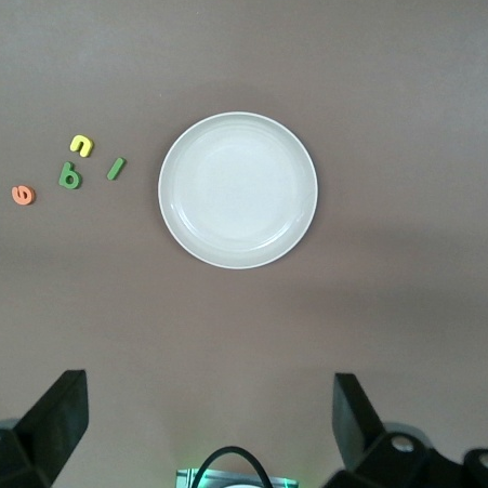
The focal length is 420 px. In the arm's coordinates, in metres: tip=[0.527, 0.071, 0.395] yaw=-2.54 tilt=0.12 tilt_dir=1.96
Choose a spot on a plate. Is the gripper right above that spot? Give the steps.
Plate: pixel (237, 187)
Where the gripper would land: (238, 204)
Error right in the picture ≈ -0.001 m
Error up in the picture ≈ 0.022 m
Picture right, in the arm's axes = (cos(yaw), sin(yaw)) = (cos(-2.54), sin(-2.54)) = (-0.824, -0.566)
Picture up, in the arm's axes = (-sin(yaw), cos(yaw)) = (0.566, -0.824)
Move = error right × picture right + error up × picture up = -0.001 × (-0.824, -0.566) + 0.022 × (0.566, -0.824) = (0.013, -0.018) m
Target = tip + move = (0.527, 0.071) + (0.013, -0.018) = (0.540, 0.053) m
Length of the move = √(0.013² + (-0.018)²) = 0.022 m
Lined up (within 0.02 m)? 0.022 ≥ 0.02, so no
